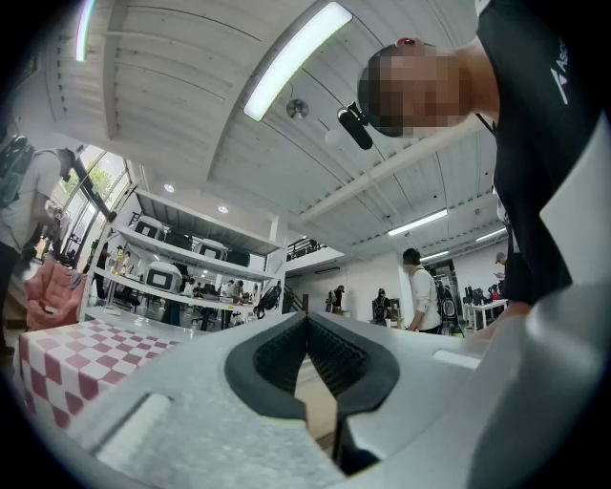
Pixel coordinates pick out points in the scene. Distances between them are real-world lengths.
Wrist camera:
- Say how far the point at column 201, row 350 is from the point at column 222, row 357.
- 1.3 cm.
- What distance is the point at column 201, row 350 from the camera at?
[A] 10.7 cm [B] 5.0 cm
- [B]
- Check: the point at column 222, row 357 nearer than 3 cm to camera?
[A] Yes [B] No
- [B]
